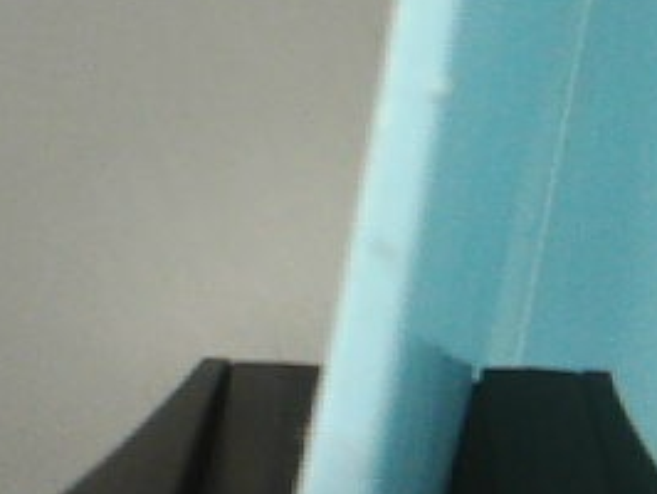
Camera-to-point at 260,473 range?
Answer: 3.9 inches.
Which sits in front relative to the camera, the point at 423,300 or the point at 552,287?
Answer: The point at 423,300.
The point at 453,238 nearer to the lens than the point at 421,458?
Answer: No.
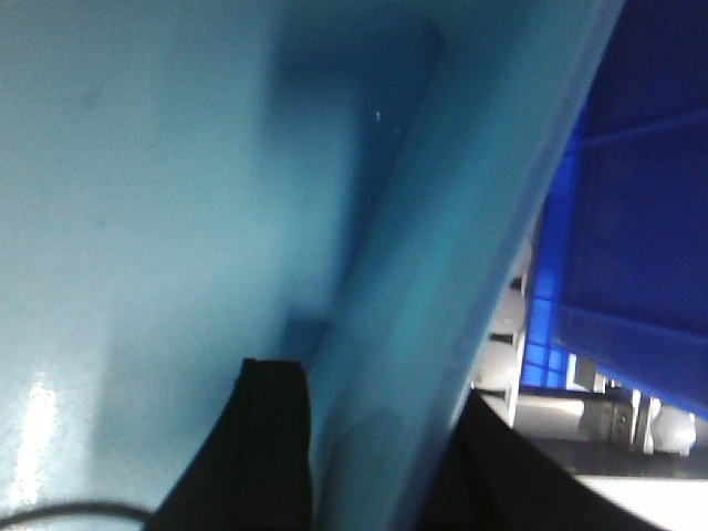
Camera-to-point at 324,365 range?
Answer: 6.7 inches.
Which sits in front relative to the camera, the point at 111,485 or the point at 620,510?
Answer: The point at 620,510.
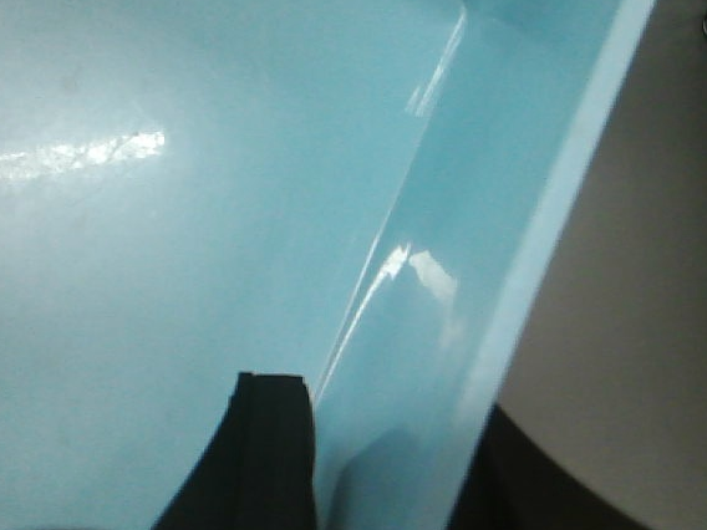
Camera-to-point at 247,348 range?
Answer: 6.8 inches.
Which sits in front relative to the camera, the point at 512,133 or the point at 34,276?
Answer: The point at 512,133.
